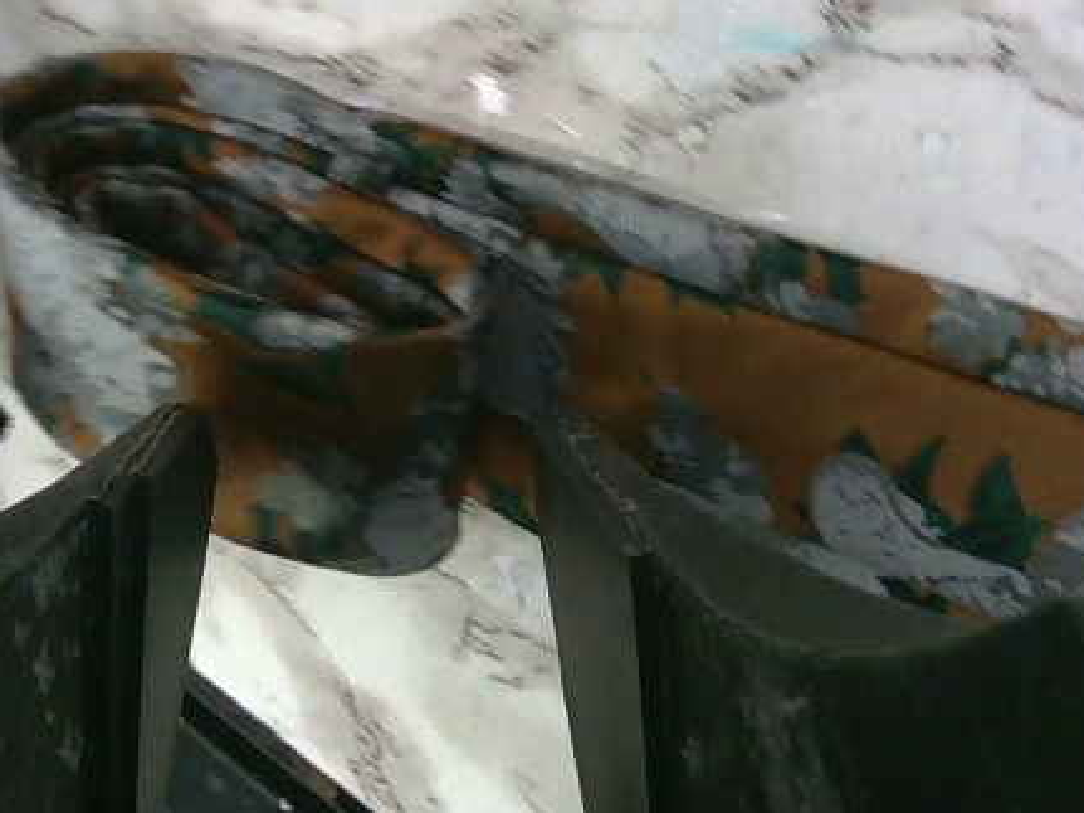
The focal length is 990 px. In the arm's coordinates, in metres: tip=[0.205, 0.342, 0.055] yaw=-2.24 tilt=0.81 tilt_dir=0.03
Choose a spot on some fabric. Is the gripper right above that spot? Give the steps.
Fabric: pixel (378, 293)
Going straight down, the gripper lands at: (366, 430)
Error right in the image ≈ -0.014 m
Error up in the image ≈ 0.014 m
Image right, in the arm's axes = (cos(yaw), sin(yaw)) = (cos(-2.24), sin(-2.24)) = (-0.620, -0.784)
Image up, in the arm's axes = (-sin(yaw), cos(yaw)) = (0.784, -0.620)
Move = error right × image right + error up × image up = -0.014 × (-0.620, -0.784) + 0.014 × (0.784, -0.620) = (0.020, 0.002) m
Goal = tip + move = (0.205, 0.342) + (0.020, 0.002) = (0.225, 0.344) m
Length of the move = √(0.020² + 0.002²) = 0.02010 m
Lined up (within 0.02 m)? 0.02010 ≥ 0.02, so no
